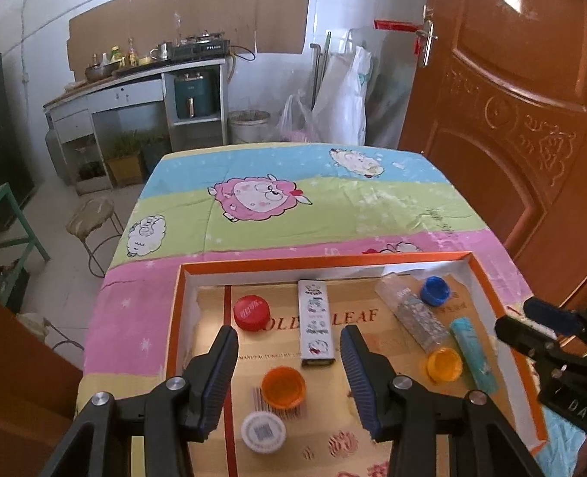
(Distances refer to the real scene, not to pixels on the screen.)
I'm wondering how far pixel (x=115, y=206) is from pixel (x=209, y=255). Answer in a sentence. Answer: A straight line from pixel (x=209, y=255) to pixel (x=115, y=206) would be 59.0 inches long.
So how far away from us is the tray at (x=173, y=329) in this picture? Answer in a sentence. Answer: The estimated depth of the tray at (x=173, y=329) from the camera is 6.7 inches.
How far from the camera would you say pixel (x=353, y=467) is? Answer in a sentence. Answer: The estimated depth of pixel (x=353, y=467) from the camera is 5.0 inches.
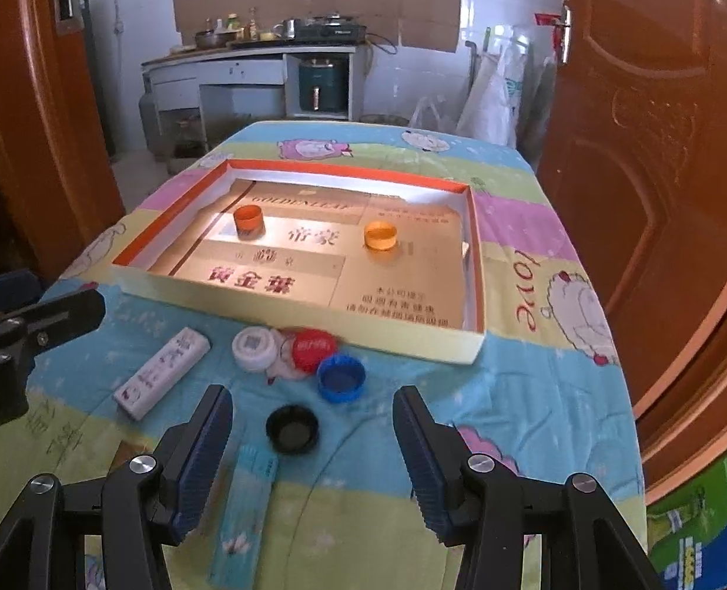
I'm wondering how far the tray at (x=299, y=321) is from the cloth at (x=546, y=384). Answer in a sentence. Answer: A straight line from the cloth at (x=546, y=384) to the tray at (x=299, y=321) would be 7.2 inches long.
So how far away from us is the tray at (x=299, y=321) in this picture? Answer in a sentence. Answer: The estimated depth of the tray at (x=299, y=321) from the camera is 9.6 inches.
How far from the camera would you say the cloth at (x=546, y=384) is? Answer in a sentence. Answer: The estimated depth of the cloth at (x=546, y=384) from the camera is 9.2 inches.
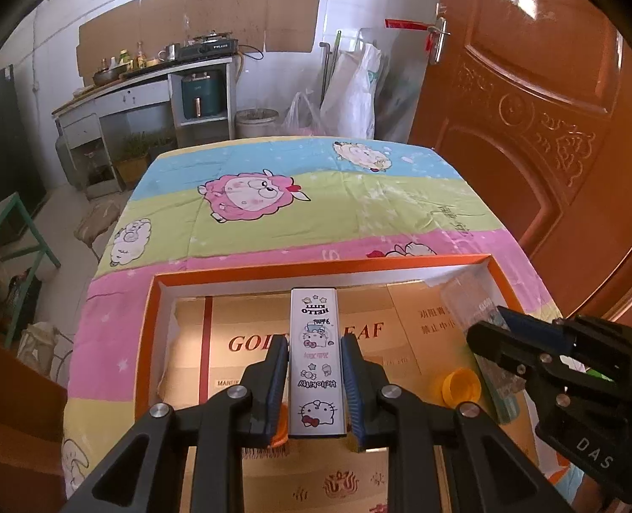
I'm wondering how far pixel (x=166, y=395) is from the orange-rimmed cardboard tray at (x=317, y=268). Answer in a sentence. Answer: A straight line from the orange-rimmed cardboard tray at (x=317, y=268) to pixel (x=166, y=395) would be 5.6 inches long.
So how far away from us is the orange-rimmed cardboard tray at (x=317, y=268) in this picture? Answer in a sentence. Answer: The estimated depth of the orange-rimmed cardboard tray at (x=317, y=268) from the camera is 7.5 inches.
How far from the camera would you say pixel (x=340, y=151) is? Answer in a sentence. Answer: The estimated depth of pixel (x=340, y=151) from the camera is 15.4 inches.
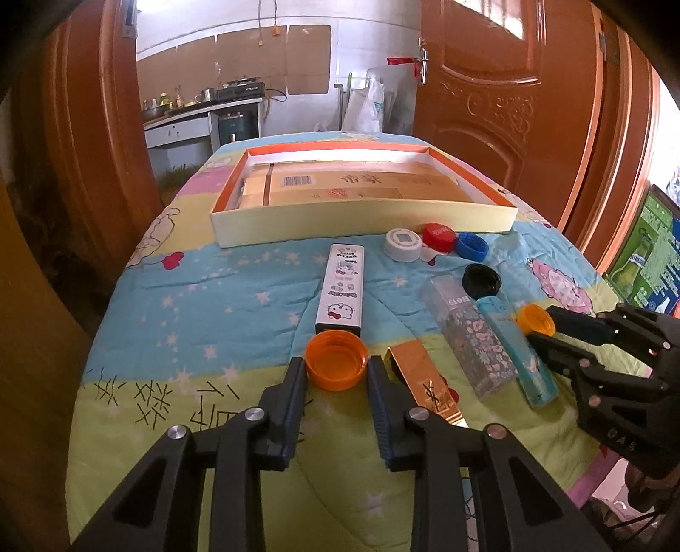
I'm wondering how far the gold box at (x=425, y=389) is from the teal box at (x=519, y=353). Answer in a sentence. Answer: A straight line from the teal box at (x=519, y=353) to the gold box at (x=425, y=389) would be 2.7 inches long.
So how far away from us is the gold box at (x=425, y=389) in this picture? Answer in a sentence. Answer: The estimated depth of the gold box at (x=425, y=389) from the camera is 4.2 inches.
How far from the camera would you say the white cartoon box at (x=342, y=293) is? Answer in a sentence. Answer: The estimated depth of the white cartoon box at (x=342, y=293) from the camera is 6.1 inches.
